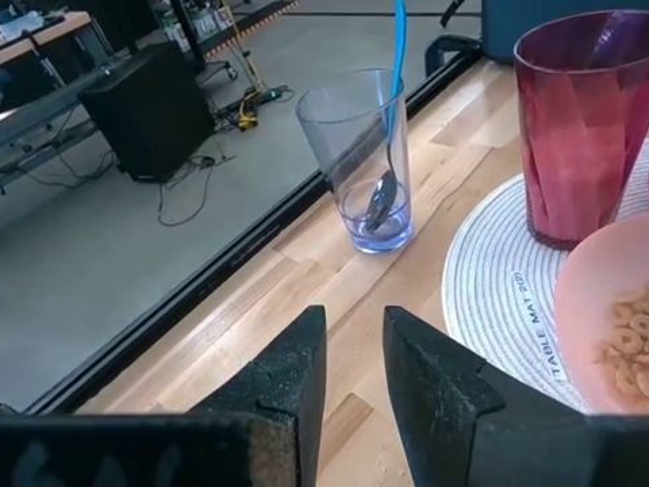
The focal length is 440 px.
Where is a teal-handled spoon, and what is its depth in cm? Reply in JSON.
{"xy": [392, 122], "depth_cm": 33.9}
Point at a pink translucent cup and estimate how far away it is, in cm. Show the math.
Location: (588, 115)
Edge pixels: (517, 95), (643, 143)
Size in the image = √((643 - 517)² + (143 - 95)²) = 135 px
Real size ≈ 8.6 cm
Distance = focal length · real size / size in the image = 440 · 8.6 / 135 = 28.0 cm
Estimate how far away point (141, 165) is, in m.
2.487
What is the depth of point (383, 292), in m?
0.380
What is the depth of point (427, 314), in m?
0.351
